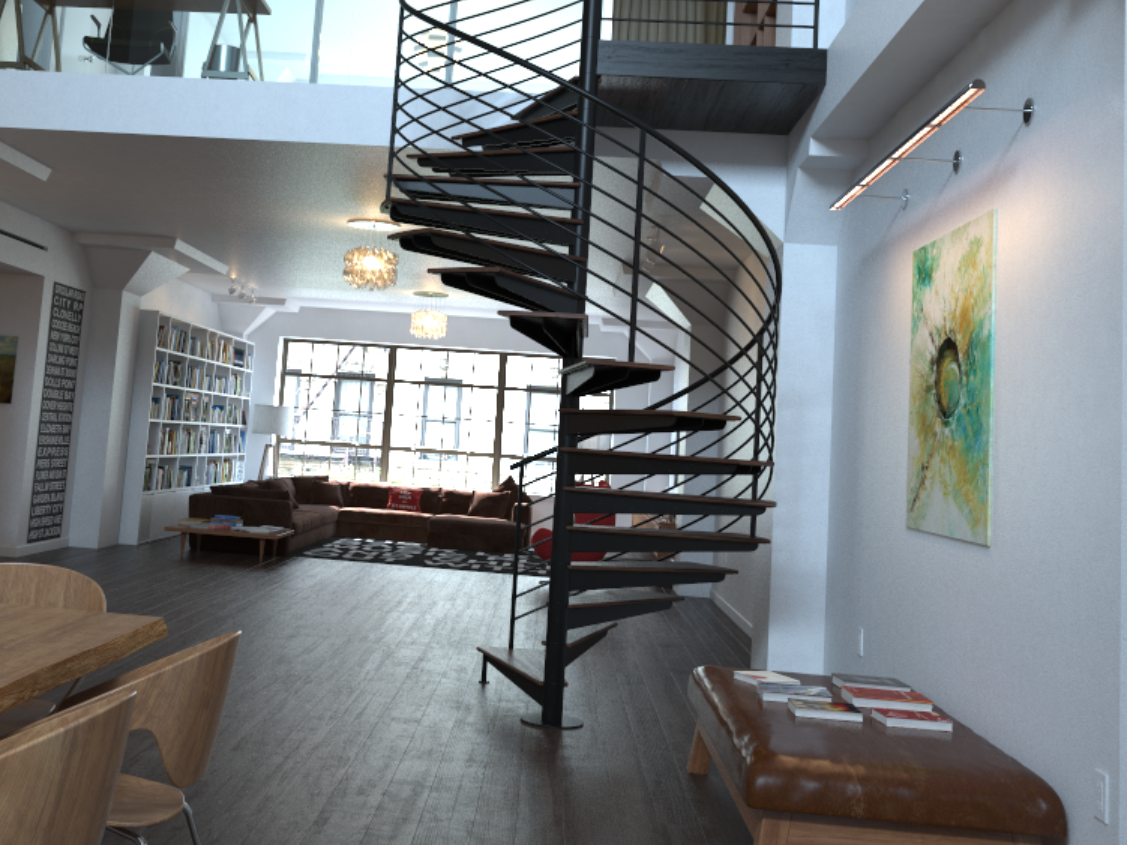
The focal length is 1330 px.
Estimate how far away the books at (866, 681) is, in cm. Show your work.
Endpoints: (831, 680), (906, 683)
Real size ≈ 29.2 cm
Size in pixels = √((906 − 831)² + (683 − 680)²) = 75 px
Distance from the camera = focal length × real size / size in pixels = 1330 × 29.2 / 75 = 517.8 cm
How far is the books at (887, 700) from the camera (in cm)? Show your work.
Endpoints: (841, 697), (932, 703)
Real size ≈ 33.3 cm
Size in pixels = √((932 − 841)² + (703 − 697)²) = 91 px
Distance from the camera = focal length × real size / size in pixels = 1330 × 33.3 / 91 = 486.7 cm
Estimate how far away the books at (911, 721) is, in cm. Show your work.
Endpoints: (871, 719), (952, 725)
Real size ≈ 27.4 cm
Size in pixels = √((952 − 871)² + (725 − 719)²) = 81 px
Distance from the camera = focal length × real size / size in pixels = 1330 × 27.4 / 81 = 449.9 cm
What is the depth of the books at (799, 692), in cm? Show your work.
Endpoints: (756, 692), (831, 692)
Real size ≈ 27.3 cm
Size in pixels = 831 − 756 = 75 px
Distance from the camera = focal length × real size / size in pixels = 1330 × 27.3 / 75 = 484.1 cm
